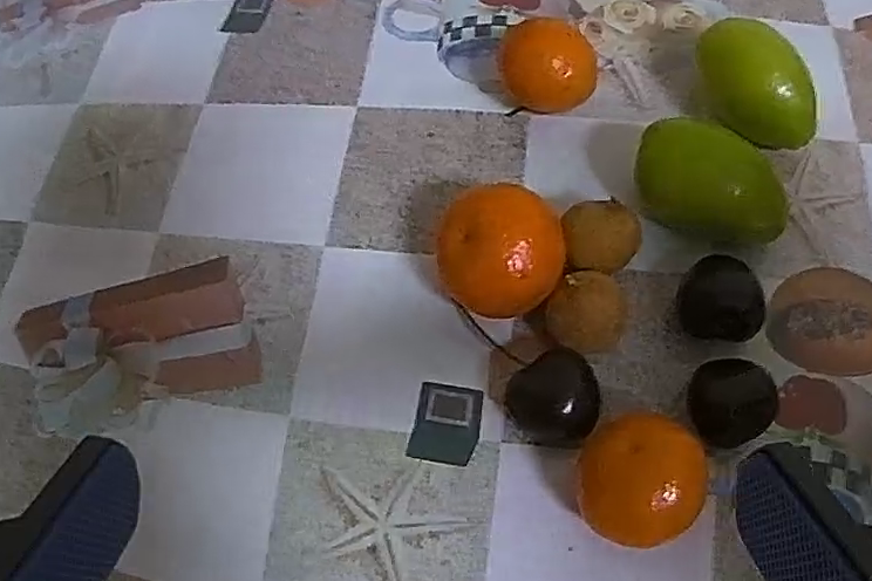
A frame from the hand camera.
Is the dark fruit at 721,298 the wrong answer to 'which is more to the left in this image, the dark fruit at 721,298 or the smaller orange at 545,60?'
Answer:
Yes
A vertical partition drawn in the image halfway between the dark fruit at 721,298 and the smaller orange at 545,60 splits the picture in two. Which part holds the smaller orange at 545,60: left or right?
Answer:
Left
